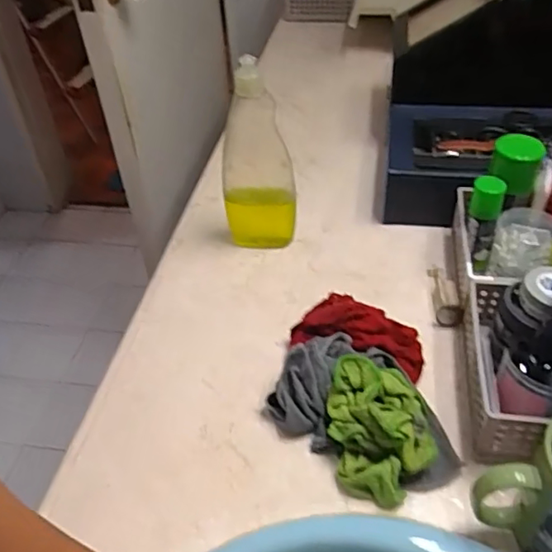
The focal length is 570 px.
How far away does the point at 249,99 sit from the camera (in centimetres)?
63.1

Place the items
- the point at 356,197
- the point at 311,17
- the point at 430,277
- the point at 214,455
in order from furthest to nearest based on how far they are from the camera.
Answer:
the point at 311,17, the point at 356,197, the point at 430,277, the point at 214,455

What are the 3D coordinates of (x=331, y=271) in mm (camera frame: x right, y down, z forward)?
(69, -6, 703)

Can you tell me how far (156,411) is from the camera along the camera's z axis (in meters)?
0.578

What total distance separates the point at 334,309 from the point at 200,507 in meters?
0.231

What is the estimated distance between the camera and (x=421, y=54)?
2.975 ft

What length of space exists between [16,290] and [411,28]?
5.307 feet

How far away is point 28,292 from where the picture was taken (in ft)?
6.651

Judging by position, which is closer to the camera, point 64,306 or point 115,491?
point 115,491

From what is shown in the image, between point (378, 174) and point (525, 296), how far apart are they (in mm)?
406

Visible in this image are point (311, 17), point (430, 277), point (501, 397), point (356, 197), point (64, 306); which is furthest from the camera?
point (64, 306)

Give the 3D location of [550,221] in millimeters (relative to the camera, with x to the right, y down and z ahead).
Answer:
(304, -61, 628)

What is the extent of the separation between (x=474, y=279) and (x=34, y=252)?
6.512ft

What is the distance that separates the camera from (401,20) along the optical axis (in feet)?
3.287

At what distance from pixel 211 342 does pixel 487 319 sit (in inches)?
11.89

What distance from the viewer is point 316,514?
484 millimetres

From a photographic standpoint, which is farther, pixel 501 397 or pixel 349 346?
pixel 349 346

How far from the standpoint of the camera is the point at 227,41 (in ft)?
5.604

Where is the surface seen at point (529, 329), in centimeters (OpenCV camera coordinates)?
(23.1, 4.9, 52.0)

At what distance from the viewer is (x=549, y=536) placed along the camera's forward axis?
0.412m

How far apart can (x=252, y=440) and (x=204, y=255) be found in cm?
28.9

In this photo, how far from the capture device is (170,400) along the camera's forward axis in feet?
1.929

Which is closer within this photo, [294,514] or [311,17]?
[294,514]
